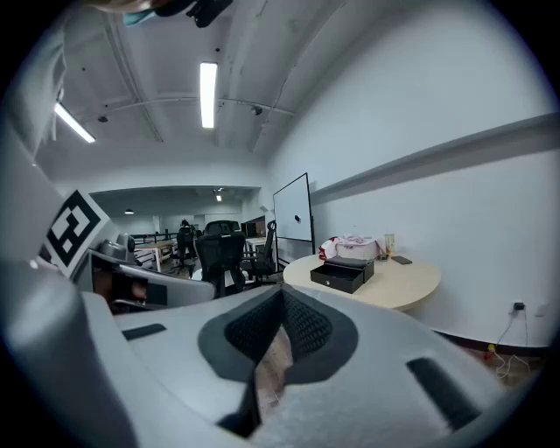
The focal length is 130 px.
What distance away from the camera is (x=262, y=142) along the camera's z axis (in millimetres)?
2922

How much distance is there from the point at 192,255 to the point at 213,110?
3.244m

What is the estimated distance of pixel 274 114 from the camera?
199.3cm

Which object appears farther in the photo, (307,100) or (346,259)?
(307,100)

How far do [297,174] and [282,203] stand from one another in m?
0.578

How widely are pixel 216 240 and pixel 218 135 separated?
107.56 inches

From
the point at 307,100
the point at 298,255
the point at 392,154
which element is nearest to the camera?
the point at 392,154

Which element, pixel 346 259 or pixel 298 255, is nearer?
pixel 346 259

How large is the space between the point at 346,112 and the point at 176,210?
18.227 ft

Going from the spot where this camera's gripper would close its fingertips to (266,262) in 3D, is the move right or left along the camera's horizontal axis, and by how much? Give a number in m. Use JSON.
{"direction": "left", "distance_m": 0.214}

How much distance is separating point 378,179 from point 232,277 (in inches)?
66.65

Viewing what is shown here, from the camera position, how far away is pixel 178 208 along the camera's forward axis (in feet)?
13.642

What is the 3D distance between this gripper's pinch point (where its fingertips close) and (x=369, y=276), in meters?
0.676

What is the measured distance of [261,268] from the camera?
1797 millimetres

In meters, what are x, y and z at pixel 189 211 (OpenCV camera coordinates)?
(-3.406, -0.338, 4.299)

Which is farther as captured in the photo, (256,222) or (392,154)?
(256,222)

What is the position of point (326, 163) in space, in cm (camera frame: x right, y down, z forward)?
(54.1, -68.4, 145.6)

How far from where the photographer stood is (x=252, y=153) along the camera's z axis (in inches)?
132.30

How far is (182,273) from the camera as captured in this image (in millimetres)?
2876

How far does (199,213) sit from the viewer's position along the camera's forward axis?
14.587 feet

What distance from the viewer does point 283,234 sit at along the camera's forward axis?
2344 mm

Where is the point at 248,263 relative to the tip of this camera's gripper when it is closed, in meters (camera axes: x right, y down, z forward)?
(-0.493, 0.615, 1.832)

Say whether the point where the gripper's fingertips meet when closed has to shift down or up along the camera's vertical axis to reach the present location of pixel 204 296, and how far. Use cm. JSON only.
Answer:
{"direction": "down", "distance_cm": 2.3}

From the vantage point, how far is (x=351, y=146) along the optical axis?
3.653 feet

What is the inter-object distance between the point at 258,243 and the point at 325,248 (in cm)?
187.5

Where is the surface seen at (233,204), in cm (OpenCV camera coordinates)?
(-189.6, -63.4, 497.8)

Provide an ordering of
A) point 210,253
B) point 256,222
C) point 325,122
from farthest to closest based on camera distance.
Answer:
point 256,222 → point 325,122 → point 210,253
